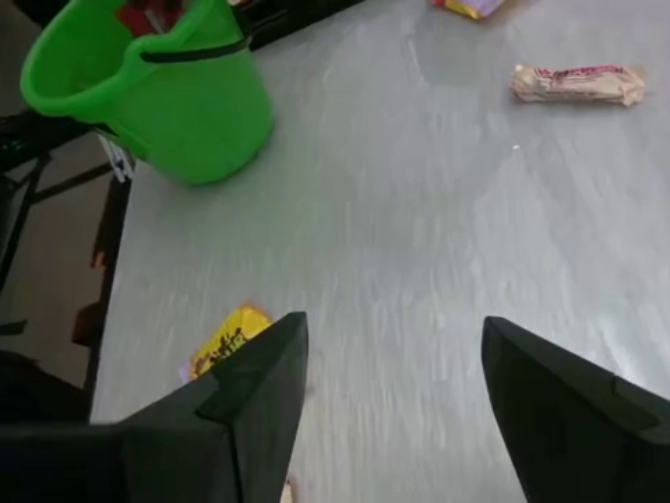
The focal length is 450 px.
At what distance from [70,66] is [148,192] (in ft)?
0.393

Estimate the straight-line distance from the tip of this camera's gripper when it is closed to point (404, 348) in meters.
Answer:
0.166

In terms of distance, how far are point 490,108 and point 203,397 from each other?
0.317m

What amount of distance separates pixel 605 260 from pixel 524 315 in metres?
0.054

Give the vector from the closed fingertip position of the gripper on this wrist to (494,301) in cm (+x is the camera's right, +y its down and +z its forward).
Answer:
(7.7, 1.0, 15.0)

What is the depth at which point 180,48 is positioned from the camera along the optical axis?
27.7cm

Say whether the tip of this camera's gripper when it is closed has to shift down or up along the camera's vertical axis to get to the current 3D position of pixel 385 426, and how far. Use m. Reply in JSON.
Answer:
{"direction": "down", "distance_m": 0.079}

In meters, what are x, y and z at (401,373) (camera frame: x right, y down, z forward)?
(0.039, 0.071, 0.261)

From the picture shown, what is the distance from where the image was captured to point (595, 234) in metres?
0.252

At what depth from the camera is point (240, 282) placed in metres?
0.342

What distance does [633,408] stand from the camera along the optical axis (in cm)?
6.1

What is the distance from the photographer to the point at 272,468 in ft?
0.249

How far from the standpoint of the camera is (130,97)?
286 mm

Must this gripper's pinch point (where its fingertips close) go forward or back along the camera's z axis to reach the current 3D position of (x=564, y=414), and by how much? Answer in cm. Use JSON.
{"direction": "back", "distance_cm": 3.9}

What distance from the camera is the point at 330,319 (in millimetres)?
297

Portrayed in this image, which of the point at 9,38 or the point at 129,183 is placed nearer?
the point at 129,183

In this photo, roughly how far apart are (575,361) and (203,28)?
0.946ft

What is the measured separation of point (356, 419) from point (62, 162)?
8.496 ft

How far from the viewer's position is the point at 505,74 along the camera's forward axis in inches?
13.12

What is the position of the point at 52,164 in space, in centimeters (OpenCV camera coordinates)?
(-146.0, -45.1, 239.6)

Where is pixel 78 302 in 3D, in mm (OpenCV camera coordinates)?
(-960, 192, 1734)

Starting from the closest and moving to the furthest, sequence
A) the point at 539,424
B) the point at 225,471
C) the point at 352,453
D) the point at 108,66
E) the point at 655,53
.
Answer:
1. the point at 225,471
2. the point at 539,424
3. the point at 352,453
4. the point at 655,53
5. the point at 108,66

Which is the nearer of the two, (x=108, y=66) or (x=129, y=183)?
(x=108, y=66)

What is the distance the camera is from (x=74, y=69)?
36.8cm

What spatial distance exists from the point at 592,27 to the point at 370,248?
23.1 centimetres

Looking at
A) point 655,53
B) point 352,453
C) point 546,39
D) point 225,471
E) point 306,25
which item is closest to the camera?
point 225,471

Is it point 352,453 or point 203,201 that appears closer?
point 352,453
